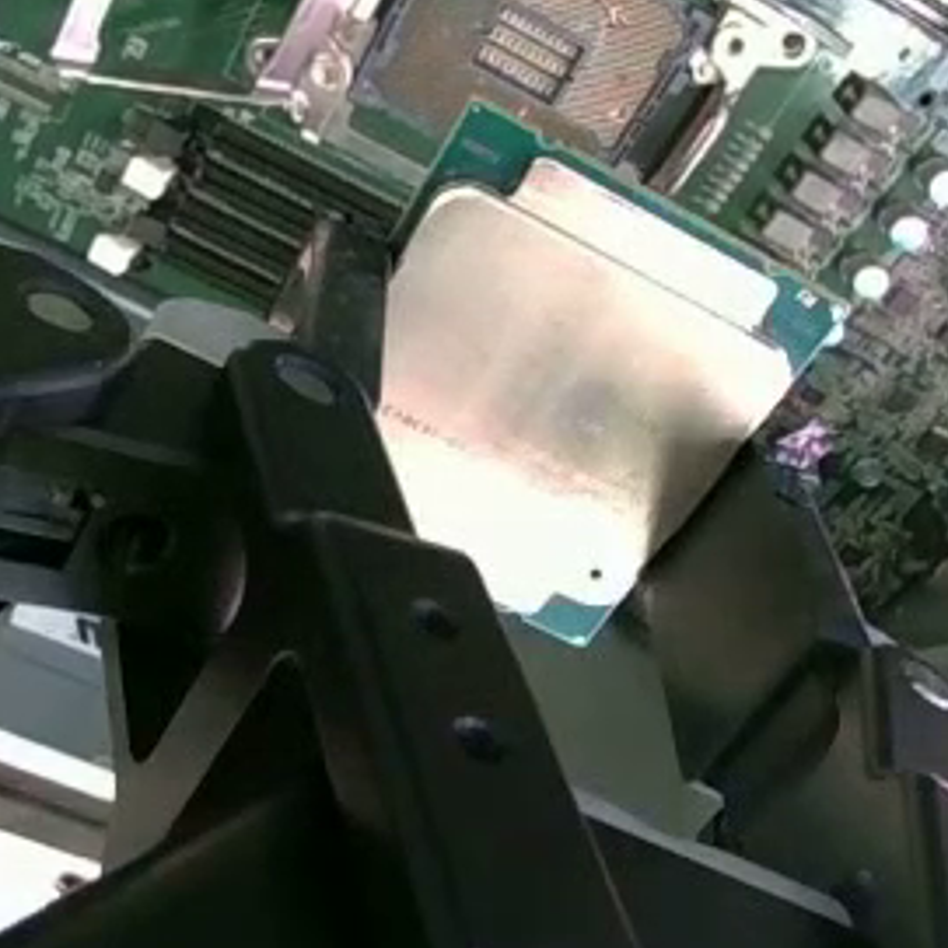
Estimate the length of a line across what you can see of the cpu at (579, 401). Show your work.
True size ~ 4.2 cm
Edges: (387, 292), (715, 479)
Size in pixels = sqrt((715 - 387)**2 + (479 - 292)**2) = 378 px
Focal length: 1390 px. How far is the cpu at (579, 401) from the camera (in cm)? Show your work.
Distance = focal length * true size / size in pixels = 1390 * 4.2 / 378 = 15.4 cm
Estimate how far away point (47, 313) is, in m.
0.103
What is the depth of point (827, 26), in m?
0.284
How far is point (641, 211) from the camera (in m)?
0.140
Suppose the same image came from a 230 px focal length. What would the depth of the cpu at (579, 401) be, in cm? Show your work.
Distance = focal length * true size / size in pixels = 230 * 4.2 / 378 = 2.6 cm
